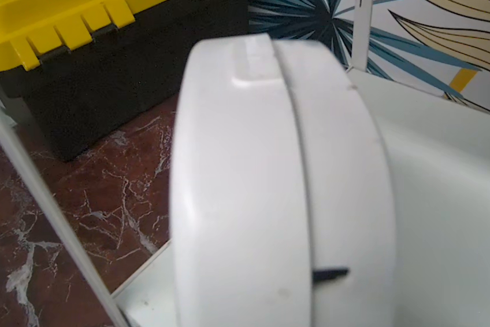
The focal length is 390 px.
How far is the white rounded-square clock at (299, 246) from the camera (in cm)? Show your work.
Actual size ≈ 3.7 cm
Endpoints: (173, 257), (396, 238)
Size in pixels = √((396 − 173)² + (257 − 238)²) = 224 px
Depth = focal length × actual size / size in pixels = 390 × 3.7 / 224 = 6.4 cm
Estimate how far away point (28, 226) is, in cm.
39.3
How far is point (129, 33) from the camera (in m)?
0.44
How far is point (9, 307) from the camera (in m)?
0.33
